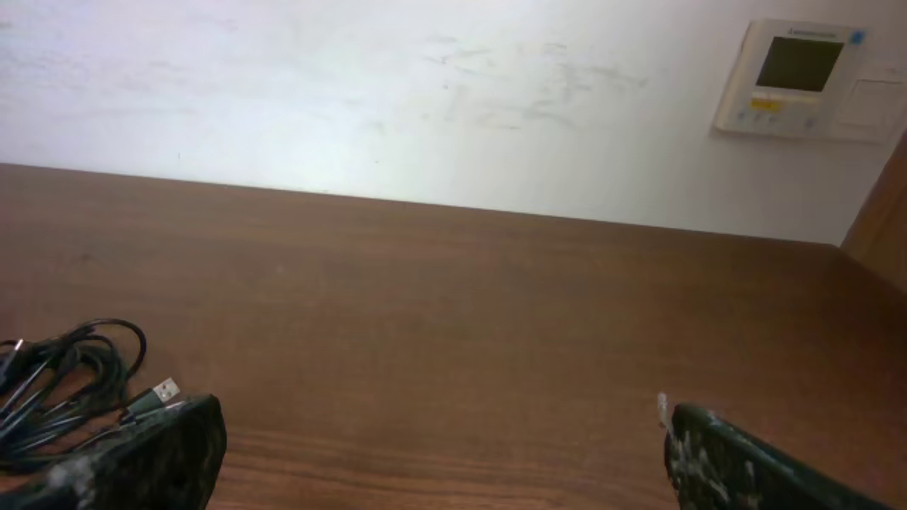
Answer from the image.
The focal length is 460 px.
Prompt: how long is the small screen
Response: about 82 mm

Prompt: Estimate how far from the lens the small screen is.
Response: about 542 mm

